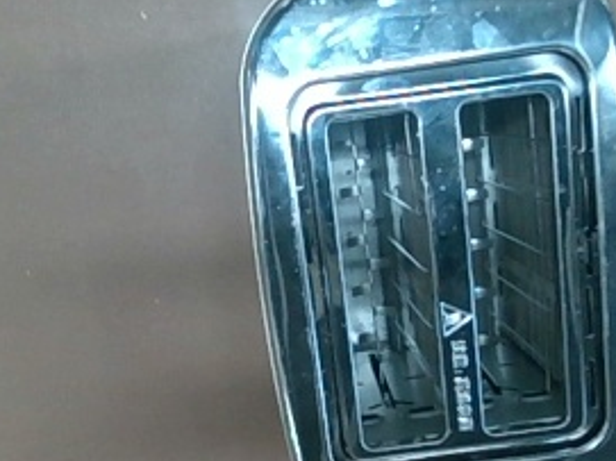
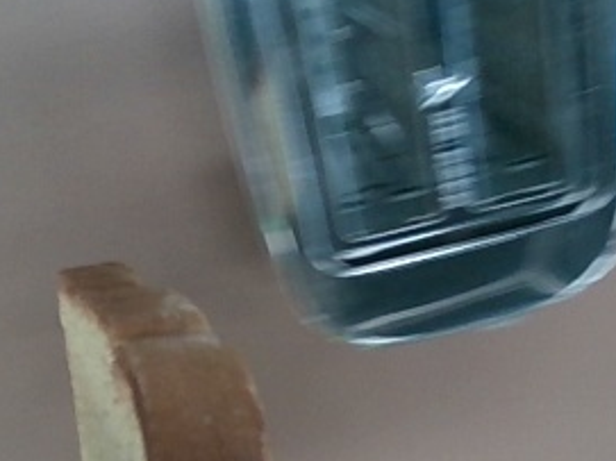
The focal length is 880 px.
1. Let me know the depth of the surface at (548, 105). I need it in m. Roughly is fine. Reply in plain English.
The estimated depth of the surface at (548, 105) from the camera is 0.37 metres.
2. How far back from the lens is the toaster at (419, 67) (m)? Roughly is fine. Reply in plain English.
From the lens, the toaster at (419, 67) is about 0.34 metres away.
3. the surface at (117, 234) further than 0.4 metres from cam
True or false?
True.
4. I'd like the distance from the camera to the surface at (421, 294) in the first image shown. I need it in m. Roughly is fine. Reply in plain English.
Measured from the camera, the surface at (421, 294) in the first image shown is 0.37 metres away.
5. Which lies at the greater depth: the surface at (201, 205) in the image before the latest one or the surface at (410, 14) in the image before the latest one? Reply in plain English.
Checking the surface at (201, 205) in the image before the latest one against the surface at (410, 14) in the image before the latest one, the farther from the camera turns out to be the surface at (201, 205) in the image before the latest one.
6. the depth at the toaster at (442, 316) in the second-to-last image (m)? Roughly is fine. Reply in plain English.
The camera is separated from the toaster at (442, 316) in the second-to-last image by 0.36 metres.
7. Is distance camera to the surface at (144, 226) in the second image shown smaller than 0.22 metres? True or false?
False.
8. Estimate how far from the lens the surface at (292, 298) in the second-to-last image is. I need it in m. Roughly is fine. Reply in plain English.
The camera is separated from the surface at (292, 298) in the second-to-last image by 0.36 metres.
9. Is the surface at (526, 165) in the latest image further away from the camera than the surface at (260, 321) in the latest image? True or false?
False.
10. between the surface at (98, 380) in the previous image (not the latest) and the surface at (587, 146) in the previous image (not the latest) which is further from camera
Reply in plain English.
Between the surface at (98, 380) in the previous image (not the latest) and the surface at (587, 146) in the previous image (not the latest), the greater distance from the camera belongs to the surface at (98, 380) in the previous image (not the latest).
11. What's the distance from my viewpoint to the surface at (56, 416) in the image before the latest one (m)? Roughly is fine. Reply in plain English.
The scene depth at the surface at (56, 416) in the image before the latest one is 0.55 metres.
